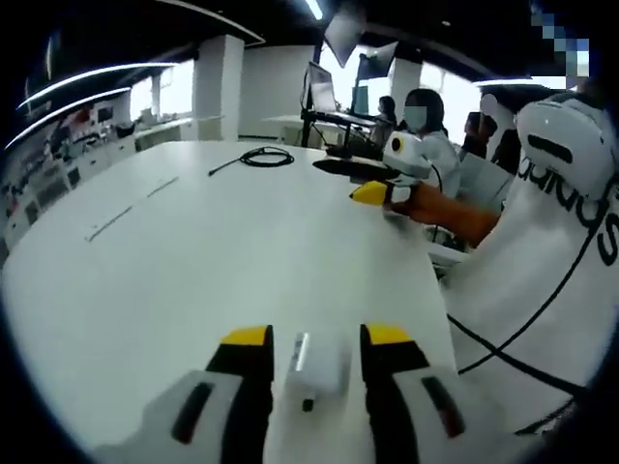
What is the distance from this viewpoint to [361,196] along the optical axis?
24.1cm

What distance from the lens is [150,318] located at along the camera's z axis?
0.14m

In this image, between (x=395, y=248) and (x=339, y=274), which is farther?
(x=395, y=248)

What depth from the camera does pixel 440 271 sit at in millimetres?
391

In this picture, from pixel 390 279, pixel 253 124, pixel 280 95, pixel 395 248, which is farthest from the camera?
pixel 253 124

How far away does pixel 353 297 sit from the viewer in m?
0.21

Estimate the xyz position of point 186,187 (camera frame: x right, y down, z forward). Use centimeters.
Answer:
(-28.7, -10.0, 38.8)

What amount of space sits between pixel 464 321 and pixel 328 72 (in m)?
1.16

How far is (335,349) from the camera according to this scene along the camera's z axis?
12.4 cm

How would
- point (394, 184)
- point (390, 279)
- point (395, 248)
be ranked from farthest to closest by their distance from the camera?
point (395, 248) → point (394, 184) → point (390, 279)

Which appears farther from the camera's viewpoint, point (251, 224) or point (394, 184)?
point (251, 224)

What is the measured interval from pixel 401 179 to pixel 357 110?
144.7 cm

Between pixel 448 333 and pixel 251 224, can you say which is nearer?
pixel 448 333

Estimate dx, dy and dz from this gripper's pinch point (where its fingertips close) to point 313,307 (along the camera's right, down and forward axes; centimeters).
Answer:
(0.3, 2.6, 6.9)

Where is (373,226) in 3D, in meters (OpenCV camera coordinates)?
(0.100, -0.008, 0.330)

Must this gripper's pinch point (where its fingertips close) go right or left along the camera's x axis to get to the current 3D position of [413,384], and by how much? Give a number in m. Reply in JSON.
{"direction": "right", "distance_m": 0.038}

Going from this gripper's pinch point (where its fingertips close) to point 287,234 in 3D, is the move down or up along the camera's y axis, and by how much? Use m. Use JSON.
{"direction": "up", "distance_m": 0.046}

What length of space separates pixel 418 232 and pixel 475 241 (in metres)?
0.13

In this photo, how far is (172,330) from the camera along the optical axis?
14.3 cm

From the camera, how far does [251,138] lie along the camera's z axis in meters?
4.60

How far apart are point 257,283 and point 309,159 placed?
0.49 m

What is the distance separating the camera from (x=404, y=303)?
0.669ft

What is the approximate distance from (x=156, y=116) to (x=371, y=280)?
5.80 meters

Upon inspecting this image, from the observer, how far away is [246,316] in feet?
0.57

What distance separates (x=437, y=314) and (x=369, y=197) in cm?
16.6

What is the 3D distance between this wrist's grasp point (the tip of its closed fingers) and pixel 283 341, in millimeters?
62

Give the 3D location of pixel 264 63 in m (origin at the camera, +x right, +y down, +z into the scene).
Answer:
(-1.175, -4.026, 3.542)
